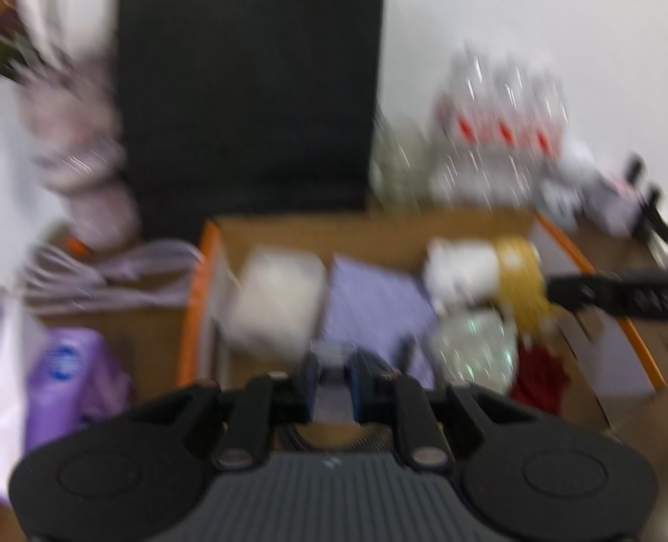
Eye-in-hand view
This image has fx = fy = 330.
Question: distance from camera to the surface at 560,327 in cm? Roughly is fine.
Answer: 28 cm

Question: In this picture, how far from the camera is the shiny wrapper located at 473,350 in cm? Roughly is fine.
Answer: 20 cm

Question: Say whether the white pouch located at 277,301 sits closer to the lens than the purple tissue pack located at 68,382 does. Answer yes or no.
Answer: no

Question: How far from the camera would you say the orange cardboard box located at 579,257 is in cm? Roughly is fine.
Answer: 26 cm

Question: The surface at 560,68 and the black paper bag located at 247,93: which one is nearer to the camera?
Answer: the black paper bag located at 247,93

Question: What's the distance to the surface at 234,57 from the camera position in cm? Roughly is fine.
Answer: 24 cm

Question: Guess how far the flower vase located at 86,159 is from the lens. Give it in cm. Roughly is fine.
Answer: 27 cm

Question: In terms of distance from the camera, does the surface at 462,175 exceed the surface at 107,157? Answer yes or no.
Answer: yes

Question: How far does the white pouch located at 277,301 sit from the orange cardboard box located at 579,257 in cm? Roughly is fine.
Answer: 28 cm

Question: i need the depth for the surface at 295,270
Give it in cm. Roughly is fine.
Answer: 27 cm

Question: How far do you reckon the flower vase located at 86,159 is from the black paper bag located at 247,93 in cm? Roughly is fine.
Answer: 19 cm

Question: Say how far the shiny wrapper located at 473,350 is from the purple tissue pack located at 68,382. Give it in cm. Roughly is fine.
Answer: 26 cm

